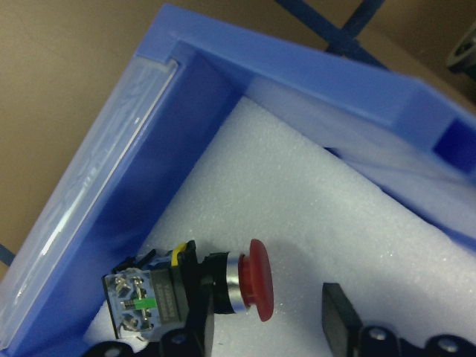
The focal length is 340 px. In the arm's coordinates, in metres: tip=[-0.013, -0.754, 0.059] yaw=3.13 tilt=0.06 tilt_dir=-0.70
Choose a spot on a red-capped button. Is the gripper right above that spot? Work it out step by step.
Red-capped button: at (253, 267)
Where the gripper would land: (266, 303)
Gap right in the picture: about -0.005 m
Gap up in the picture: about 0.017 m
Picture right, in the arm's axes = (cos(yaw), sin(yaw)) = (cos(3.13), sin(3.13)) = (-1.000, 0.012)
Picture up, in the arm's axes = (-sin(yaw), cos(yaw)) = (-0.012, -1.000)
Move = gap right * picture right + gap up * picture up = -0.005 * (-1.000, 0.012) + 0.017 * (-0.012, -1.000) = (0.005, -0.017) m
Goal = tip + move = (-0.013, -0.754) + (0.005, -0.017) = (-0.008, -0.771) m
Length of the move = sqrt(0.005^2 + (-0.017)^2) = 0.018 m
Lined up (within 0.02 m)? 0.018 < 0.02, so yes
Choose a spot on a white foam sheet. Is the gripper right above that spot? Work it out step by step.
White foam sheet: at (263, 184)
Where the gripper would land: (266, 303)
Gap right in the picture: about 0.000 m
Gap up in the picture: about 0.053 m
Picture right, in the arm's axes = (cos(yaw), sin(yaw)) = (cos(3.13), sin(3.13)) = (-1.000, 0.012)
Picture up, in the arm's axes = (-sin(yaw), cos(yaw)) = (-0.012, -1.000)
Move = gap right * picture right + gap up * picture up = 0.000 * (-1.000, 0.012) + 0.053 * (-0.012, -1.000) = (-0.001, -0.053) m
Goal = tip + move = (-0.013, -0.754) + (-0.001, -0.053) = (-0.014, -0.807) m
Length of the move = sqrt((-0.001)^2 + (-0.053)^2) = 0.053 m
Lined up (within 0.02 m)? 0.053 >= 0.02, so no
